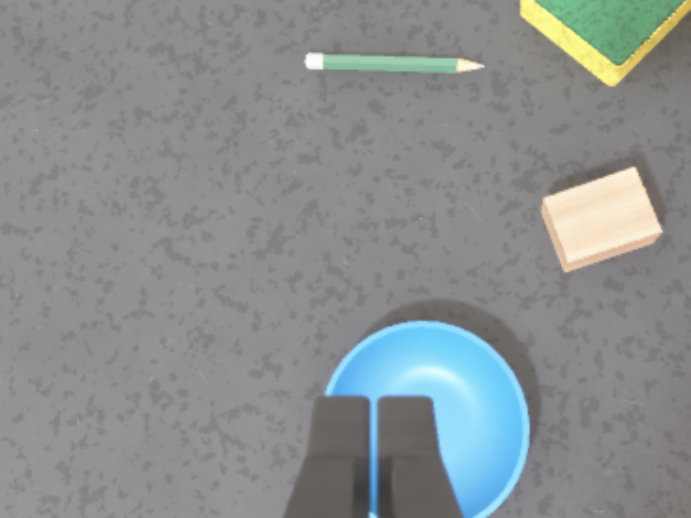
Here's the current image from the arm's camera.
### Depth reading at the block seen at (x=599, y=220)?
Roughly 15.4 inches

### How far does the camera sit from the bowl seen at (x=462, y=404)?
Roughly 16.2 inches

### Let me know the depth of the surface at (x=400, y=181).
Roughly 17.6 inches

### Between the bowl seen at (x=462, y=404) and the surface at (x=669, y=261), what's the distance?
Roughly 5.2 inches

### Estimate the distance between the camera and the pencil seen at (x=389, y=62).
Roughly 17.8 inches

